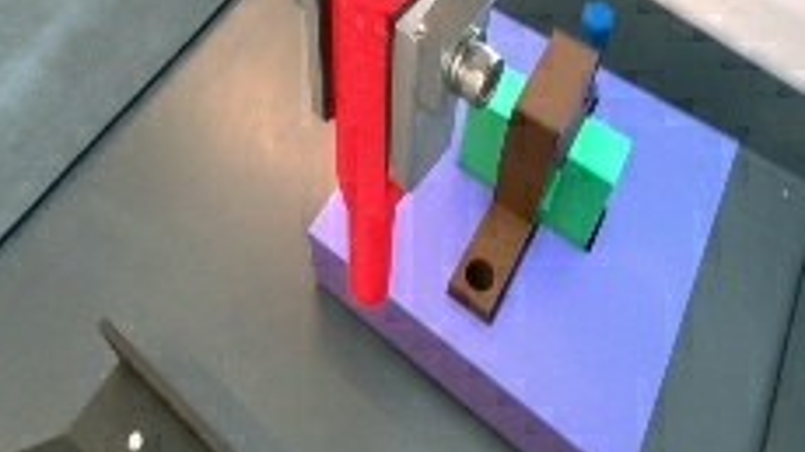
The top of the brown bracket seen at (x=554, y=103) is 13.2 cm above the table.
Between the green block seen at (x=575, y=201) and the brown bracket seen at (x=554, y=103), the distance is 5.8 cm.
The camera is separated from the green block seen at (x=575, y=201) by 35.1 cm.
